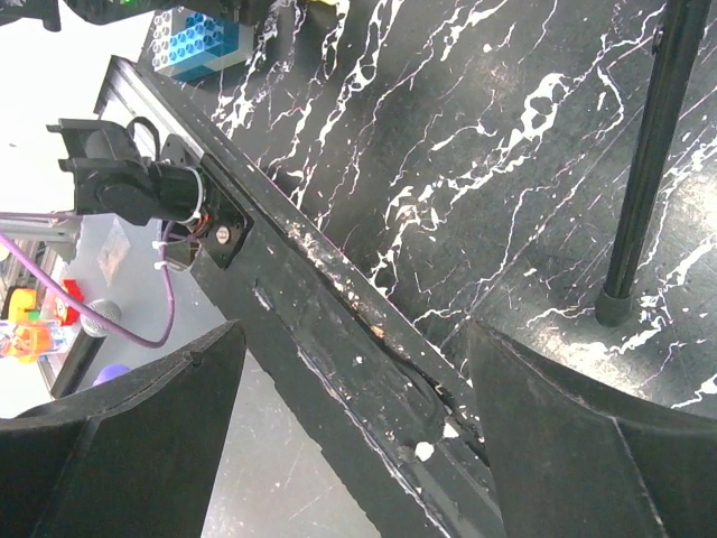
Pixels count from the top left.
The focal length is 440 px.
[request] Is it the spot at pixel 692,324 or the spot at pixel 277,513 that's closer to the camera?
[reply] That's the spot at pixel 692,324.
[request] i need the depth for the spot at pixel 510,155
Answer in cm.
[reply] Depth: 30.3 centimetres.
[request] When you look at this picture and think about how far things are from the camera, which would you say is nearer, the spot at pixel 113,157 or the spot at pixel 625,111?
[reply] The nearer one is the spot at pixel 625,111.
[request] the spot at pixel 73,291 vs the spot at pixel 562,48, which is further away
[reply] Looks like the spot at pixel 73,291.
